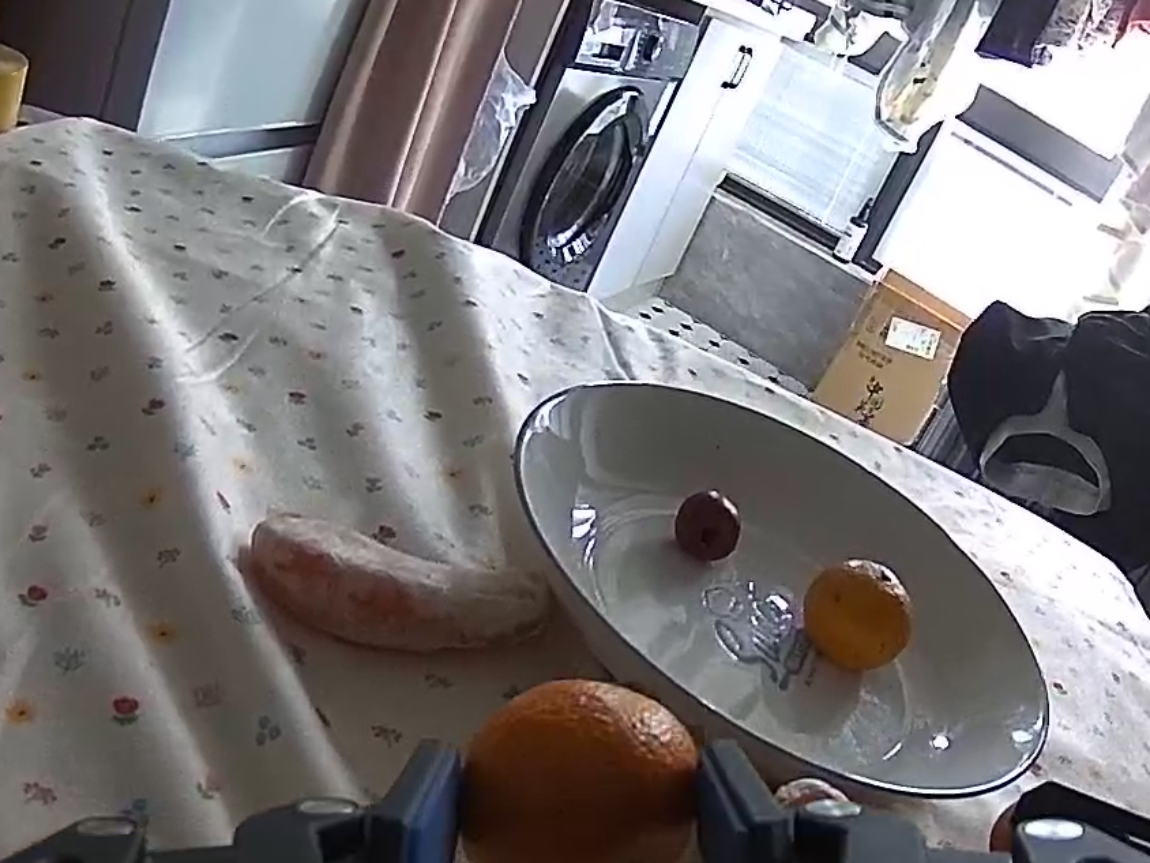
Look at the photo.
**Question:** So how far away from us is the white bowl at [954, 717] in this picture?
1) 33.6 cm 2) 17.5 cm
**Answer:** 1)

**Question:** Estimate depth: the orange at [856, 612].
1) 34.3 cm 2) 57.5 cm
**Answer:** 1)

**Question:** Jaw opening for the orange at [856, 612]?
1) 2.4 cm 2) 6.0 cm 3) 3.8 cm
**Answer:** 3)

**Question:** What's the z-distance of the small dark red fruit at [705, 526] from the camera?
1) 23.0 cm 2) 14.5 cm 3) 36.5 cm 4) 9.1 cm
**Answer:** 3)

